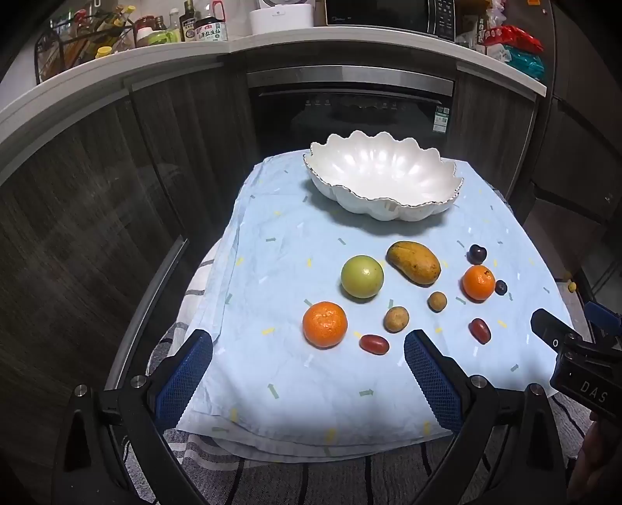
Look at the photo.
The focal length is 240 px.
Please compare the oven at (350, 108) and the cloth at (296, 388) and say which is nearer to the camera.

cloth

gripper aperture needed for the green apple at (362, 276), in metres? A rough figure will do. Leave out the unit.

0.05

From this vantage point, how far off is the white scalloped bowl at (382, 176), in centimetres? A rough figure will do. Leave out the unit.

45

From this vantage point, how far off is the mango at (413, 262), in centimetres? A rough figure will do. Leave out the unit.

27

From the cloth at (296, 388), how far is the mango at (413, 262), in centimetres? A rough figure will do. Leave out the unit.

19

